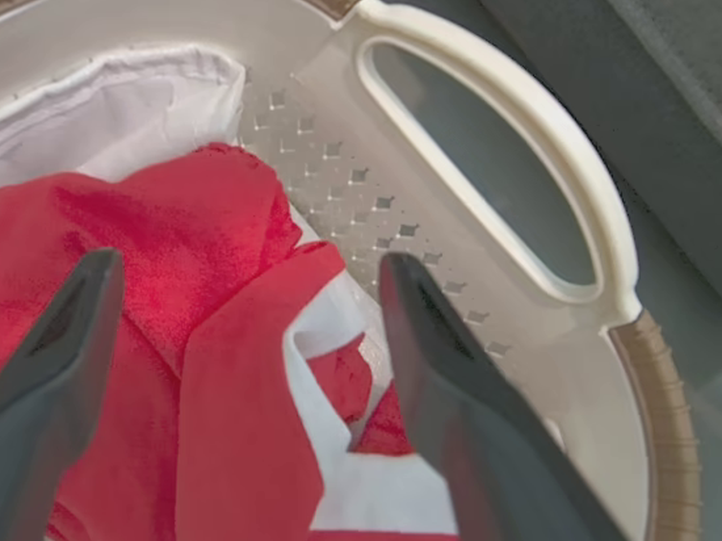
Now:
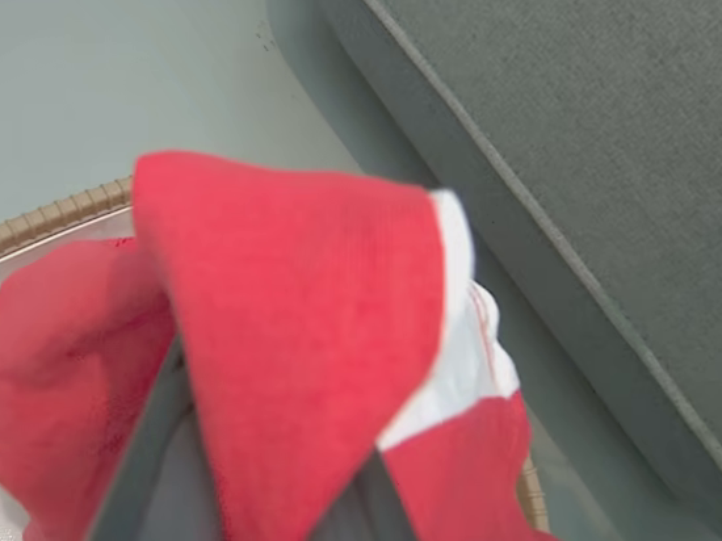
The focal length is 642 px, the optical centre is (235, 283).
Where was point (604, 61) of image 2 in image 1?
out of view
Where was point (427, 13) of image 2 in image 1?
out of view
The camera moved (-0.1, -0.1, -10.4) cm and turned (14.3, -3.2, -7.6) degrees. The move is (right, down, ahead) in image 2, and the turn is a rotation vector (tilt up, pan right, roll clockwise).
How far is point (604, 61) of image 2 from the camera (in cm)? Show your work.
In image 1: out of view, so can't triangulate
Depth by eye ≈ 31.3 cm
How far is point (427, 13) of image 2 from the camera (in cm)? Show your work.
In image 1: out of view, so can't triangulate
Depth by eye ≈ 38.9 cm
